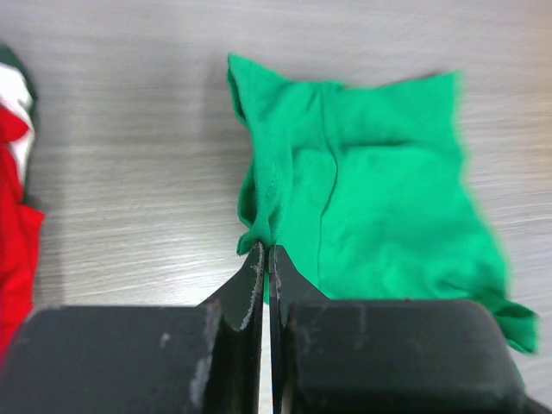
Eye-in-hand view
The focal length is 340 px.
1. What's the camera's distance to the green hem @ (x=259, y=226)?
Its depth is about 14.9 centimeters.
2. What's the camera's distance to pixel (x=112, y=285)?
Its depth is about 28.1 centimeters.
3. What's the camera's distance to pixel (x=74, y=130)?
Its depth is about 25.8 centimeters.
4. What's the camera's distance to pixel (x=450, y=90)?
Its depth is about 34.3 centimeters.
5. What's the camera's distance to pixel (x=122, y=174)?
Its depth is about 27.3 centimeters.
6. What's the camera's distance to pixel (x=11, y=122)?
Its depth is about 21.5 centimeters.
